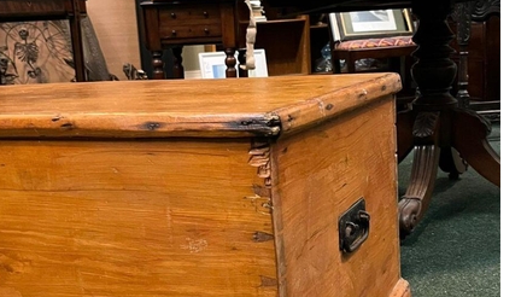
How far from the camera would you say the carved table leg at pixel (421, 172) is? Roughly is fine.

2.7 metres

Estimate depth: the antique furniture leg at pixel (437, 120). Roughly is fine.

2.8 metres

